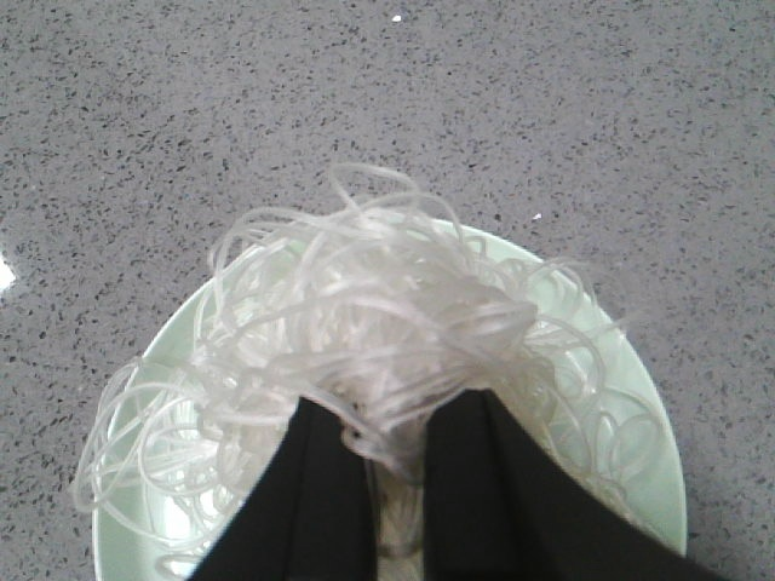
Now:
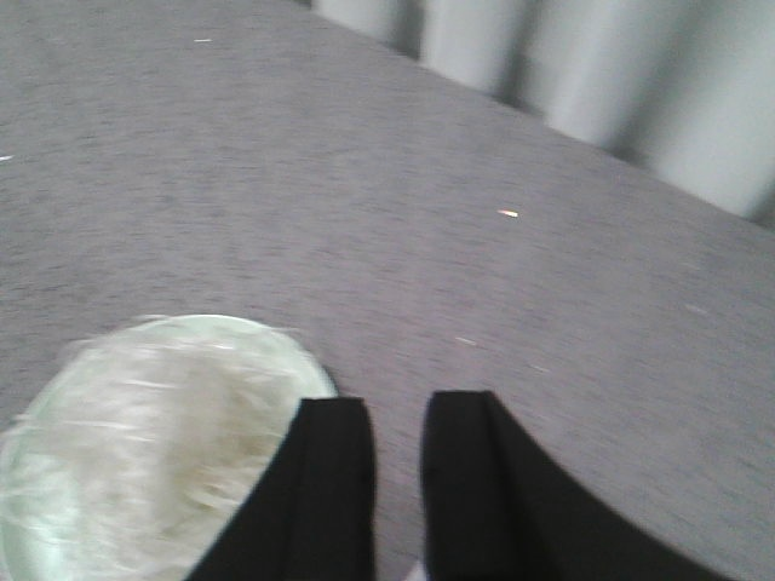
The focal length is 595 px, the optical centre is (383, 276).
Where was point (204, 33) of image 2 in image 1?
out of view
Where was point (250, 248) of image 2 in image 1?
[482, 121]
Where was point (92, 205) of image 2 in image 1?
[248, 26]
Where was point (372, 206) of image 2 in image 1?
[680, 77]
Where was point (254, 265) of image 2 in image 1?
[491, 149]
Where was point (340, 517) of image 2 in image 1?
on the gripper
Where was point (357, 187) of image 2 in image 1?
[655, 44]
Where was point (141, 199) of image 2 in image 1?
[318, 25]
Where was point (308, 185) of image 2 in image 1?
[574, 33]
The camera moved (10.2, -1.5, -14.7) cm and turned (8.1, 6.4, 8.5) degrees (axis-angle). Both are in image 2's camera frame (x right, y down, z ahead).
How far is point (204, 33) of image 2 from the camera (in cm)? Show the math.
In image 1: out of view, so can't triangulate
Depth by eye ≈ 56.5 cm
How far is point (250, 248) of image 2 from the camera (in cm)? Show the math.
In image 1: (482, 121)
Lens distortion: small
Without the rotation = (482, 121) rotated by (-8.1, -6.4, -8.5) degrees = (396, 202)
Disparity in x = 396 - 250 = 146 px
Pixels from centre = 396 - 383 = 13 px
Depth = (focal length × move right - pixels from centre × move ahead) / disparity = (595 × 10.2 - 13 × (-14.7)) / 146 = (6069 - (-191.1)) / 146 = 6260.1 / 146 = 42.9 cm
